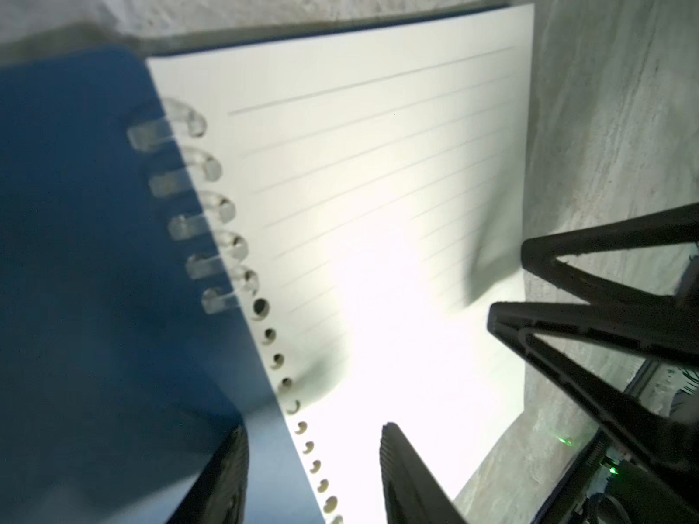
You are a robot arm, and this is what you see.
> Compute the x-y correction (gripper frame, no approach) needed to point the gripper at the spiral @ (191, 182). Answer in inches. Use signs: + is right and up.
(-1.2, 2.8)
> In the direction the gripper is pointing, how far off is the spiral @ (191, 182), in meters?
0.013
